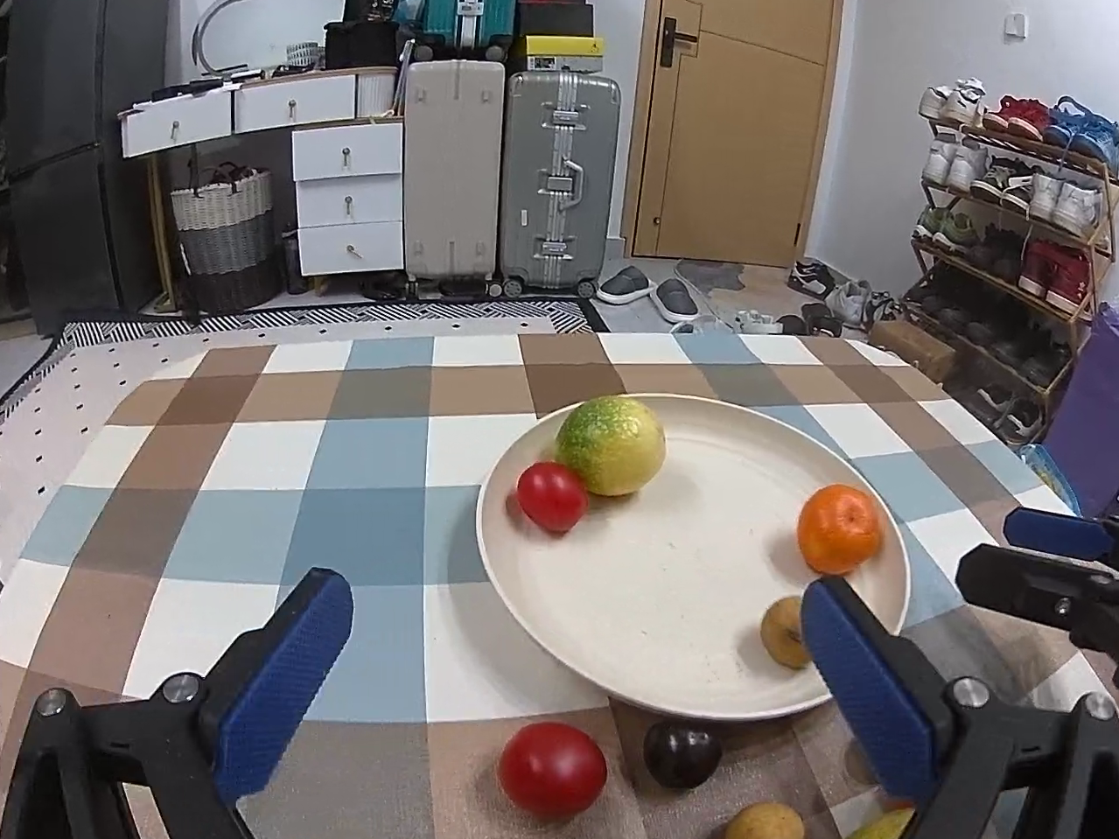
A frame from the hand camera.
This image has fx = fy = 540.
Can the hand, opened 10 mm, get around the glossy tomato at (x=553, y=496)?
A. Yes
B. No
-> B
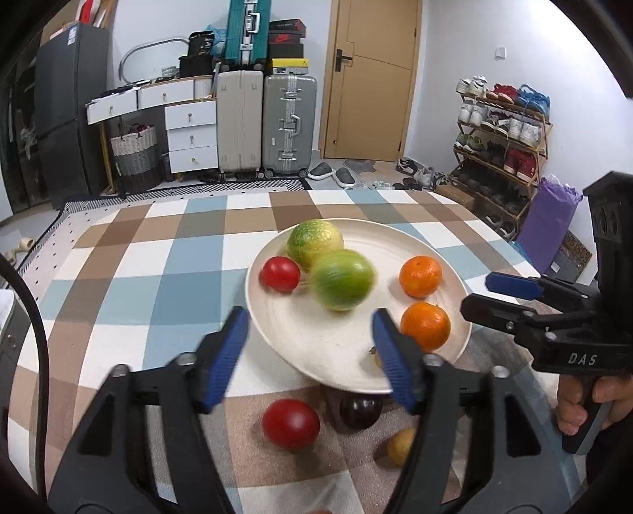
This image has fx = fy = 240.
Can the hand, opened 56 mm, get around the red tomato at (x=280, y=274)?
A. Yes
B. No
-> A
